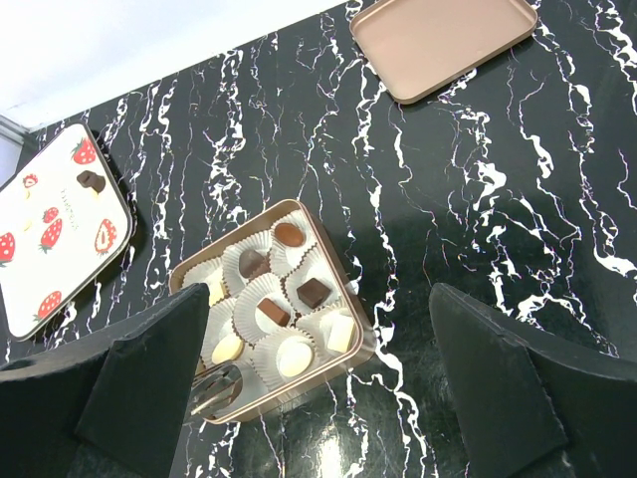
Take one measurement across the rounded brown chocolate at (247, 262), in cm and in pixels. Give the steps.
Real span ≈ 3.0 cm
Edges: (240, 271), (257, 253)
Span in the image = √((257 - 240)² + (271 - 253)²) = 25 px
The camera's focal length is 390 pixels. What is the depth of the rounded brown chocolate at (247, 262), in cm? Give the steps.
Depth = focal length · real span / span in the image = 390 · 3.0 / 25 = 46.8 cm
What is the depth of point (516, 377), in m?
0.08
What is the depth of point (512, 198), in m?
0.40
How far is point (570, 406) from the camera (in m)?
0.07
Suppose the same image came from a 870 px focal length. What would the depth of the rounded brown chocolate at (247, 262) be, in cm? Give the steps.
Depth = focal length · real span / span in the image = 870 · 3.0 / 25 = 104.4 cm
